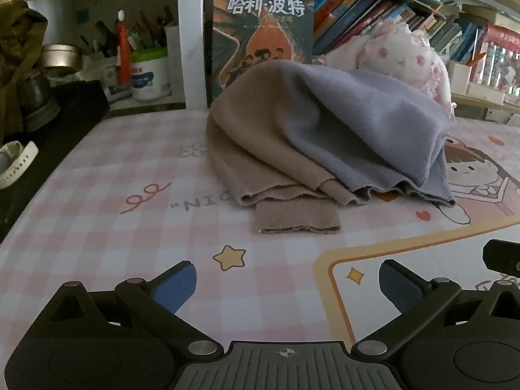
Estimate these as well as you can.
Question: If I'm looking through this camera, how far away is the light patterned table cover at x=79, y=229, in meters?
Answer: Around 0.229 m.

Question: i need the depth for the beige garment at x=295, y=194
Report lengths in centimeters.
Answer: Around 27.4 cm.

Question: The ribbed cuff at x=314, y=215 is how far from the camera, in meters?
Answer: Around 0.257 m.

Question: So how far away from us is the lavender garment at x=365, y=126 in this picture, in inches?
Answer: Around 11.1 in.

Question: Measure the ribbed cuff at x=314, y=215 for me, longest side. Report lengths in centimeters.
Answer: Around 7.4 cm.

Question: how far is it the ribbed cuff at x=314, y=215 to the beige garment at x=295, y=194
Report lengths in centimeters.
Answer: Around 3.0 cm.

